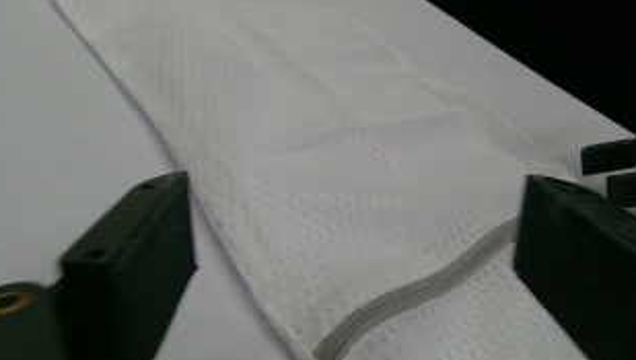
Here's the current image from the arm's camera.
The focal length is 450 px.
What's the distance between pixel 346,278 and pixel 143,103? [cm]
15.7

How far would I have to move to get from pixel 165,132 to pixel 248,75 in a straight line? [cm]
9.7

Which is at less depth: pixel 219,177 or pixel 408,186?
pixel 219,177

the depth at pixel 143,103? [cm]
26.3

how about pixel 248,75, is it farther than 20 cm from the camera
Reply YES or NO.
YES

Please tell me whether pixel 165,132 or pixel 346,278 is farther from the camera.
pixel 165,132

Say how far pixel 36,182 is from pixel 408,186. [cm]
20.7

